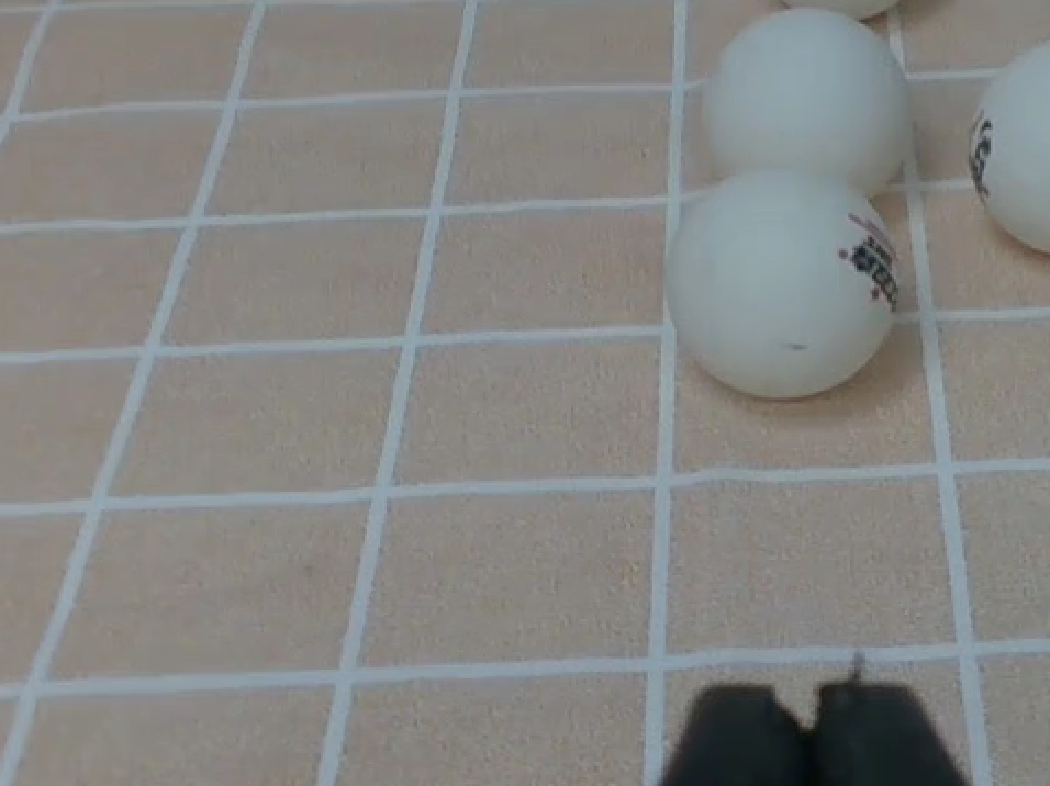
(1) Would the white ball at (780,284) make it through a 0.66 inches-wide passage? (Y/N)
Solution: N
